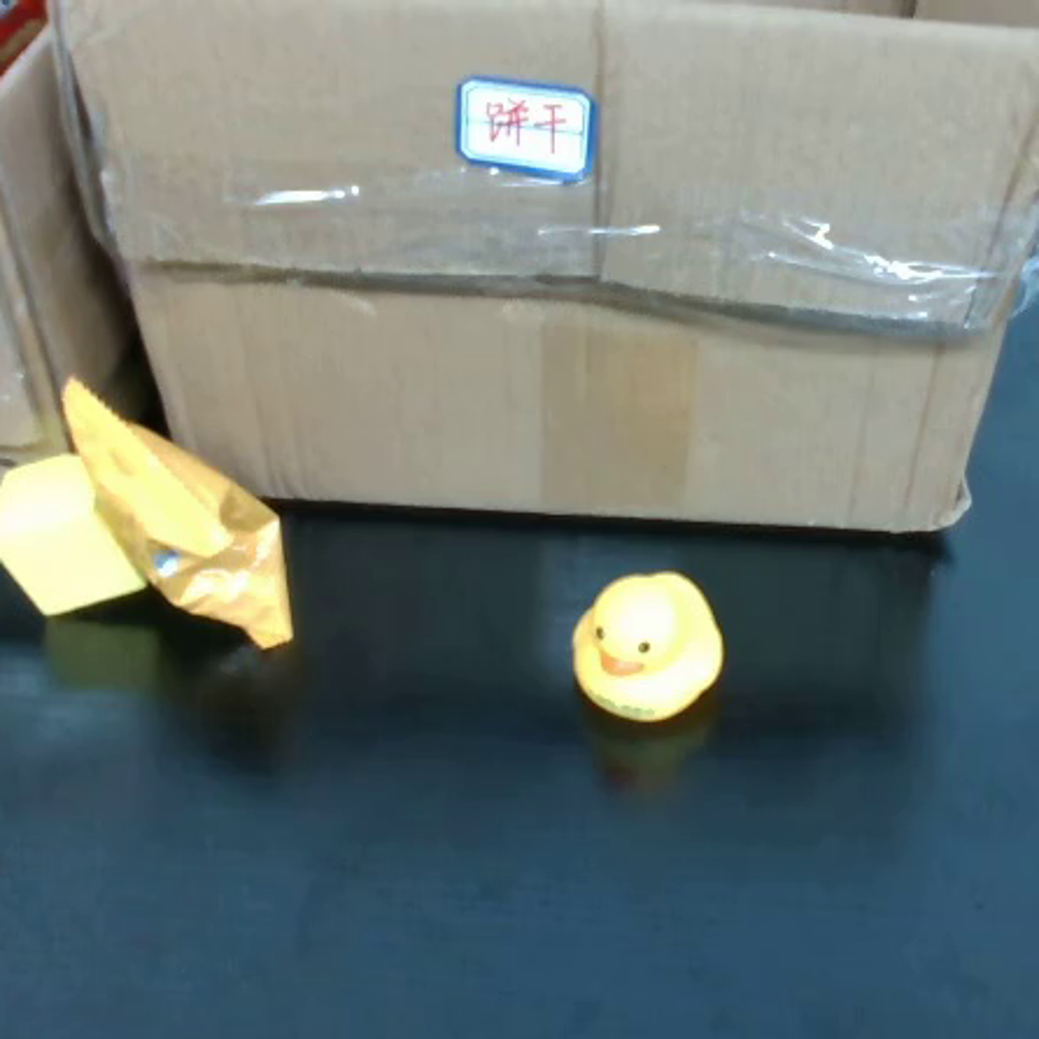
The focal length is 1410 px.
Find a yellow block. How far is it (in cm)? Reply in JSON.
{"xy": [52, 541], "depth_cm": 45.0}
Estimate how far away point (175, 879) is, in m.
0.40
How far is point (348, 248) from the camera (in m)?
0.44
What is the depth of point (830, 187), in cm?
41.8
